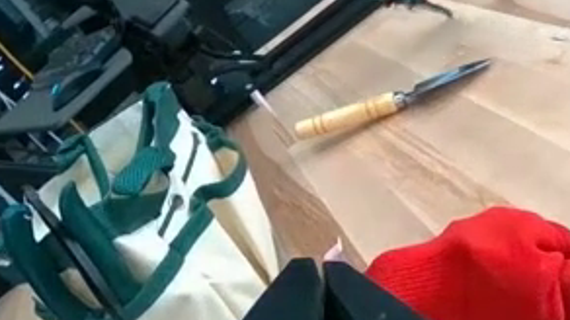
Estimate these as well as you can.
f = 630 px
**quick check: the spot at pixel (51, 231) or the spot at pixel (442, 131) closer to cam? Reply in plain English.**
Comparing the spot at pixel (51, 231) and the spot at pixel (442, 131), the smaller distance from the camera belongs to the spot at pixel (51, 231).

**farther from camera: the spot at pixel (364, 266) or the spot at pixel (38, 299)? Reply in plain English.**
Depth comparison of the spot at pixel (364, 266) and the spot at pixel (38, 299): the farther is the spot at pixel (364, 266).

**I'm trying to figure out if the spot at pixel (262, 272) or the spot at pixel (14, 242) is closer to the camera. Which? Reply in plain English.**
Measured from the camera, the closer of the spot at pixel (262, 272) and the spot at pixel (14, 242) is the spot at pixel (14, 242).

**depth from camera for the spot at pixel (326, 272)
Measure in centimetres. Reply in plain English.**
The camera sees the spot at pixel (326, 272) at a depth of 9.9 cm.

**Now find how far the spot at pixel (442, 131) is from the spot at pixel (326, 272). Measure in centimetres. Reply in plain English.**
The real-world distance between the spot at pixel (326, 272) and the spot at pixel (442, 131) is approximately 38.7 cm.

**If I drew a straight line from the spot at pixel (14, 242) to the spot at pixel (262, 272), how long would it be? Measure in centimetres. Reply in plain English.**
The spot at pixel (262, 272) lies at a distance from the spot at pixel (14, 242) of about 14.6 cm.

